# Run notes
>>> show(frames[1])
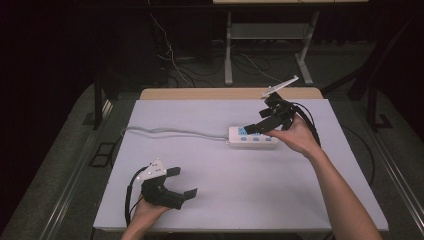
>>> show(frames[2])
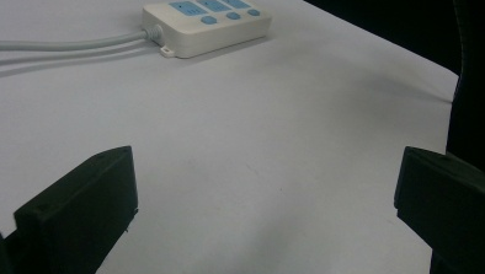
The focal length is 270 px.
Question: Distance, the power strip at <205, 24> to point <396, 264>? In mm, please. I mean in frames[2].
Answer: ~272 mm

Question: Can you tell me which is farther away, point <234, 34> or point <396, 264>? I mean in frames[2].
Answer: point <234, 34>

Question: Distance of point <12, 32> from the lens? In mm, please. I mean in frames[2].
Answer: ~235 mm

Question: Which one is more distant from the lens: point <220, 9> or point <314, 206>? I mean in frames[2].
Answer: point <220, 9>

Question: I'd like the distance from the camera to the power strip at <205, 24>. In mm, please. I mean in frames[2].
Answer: ~285 mm

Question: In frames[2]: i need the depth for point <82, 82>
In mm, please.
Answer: ~213 mm

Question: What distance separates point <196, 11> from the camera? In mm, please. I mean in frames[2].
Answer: ~301 mm

